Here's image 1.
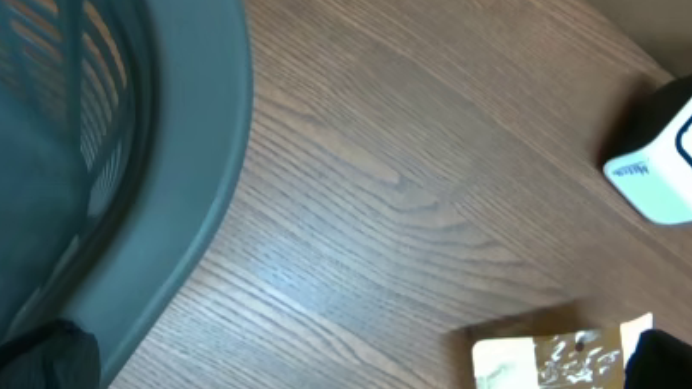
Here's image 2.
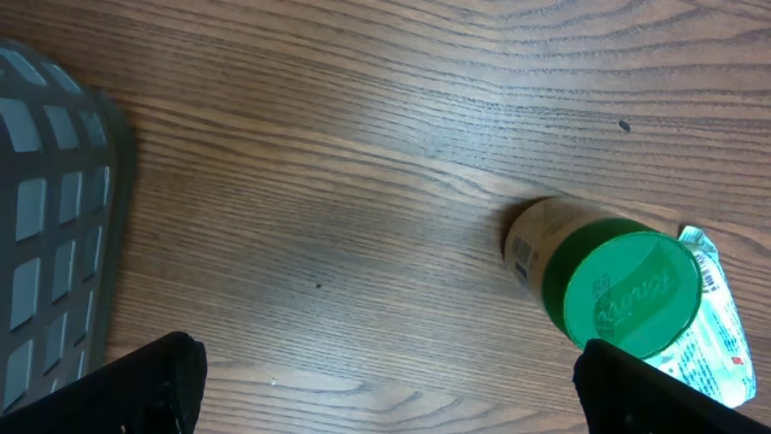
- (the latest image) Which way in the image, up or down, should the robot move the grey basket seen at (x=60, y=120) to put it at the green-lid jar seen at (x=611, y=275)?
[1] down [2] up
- [1] down
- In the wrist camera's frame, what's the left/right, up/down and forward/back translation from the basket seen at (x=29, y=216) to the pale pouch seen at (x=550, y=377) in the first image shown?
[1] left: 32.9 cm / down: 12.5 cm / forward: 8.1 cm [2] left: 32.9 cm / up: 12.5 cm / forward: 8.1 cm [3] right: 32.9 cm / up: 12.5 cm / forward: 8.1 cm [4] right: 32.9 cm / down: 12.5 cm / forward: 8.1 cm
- [4] right: 32.9 cm / down: 12.5 cm / forward: 8.1 cm
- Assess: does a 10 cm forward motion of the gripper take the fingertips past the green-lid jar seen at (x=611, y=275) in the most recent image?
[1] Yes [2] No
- [1] Yes
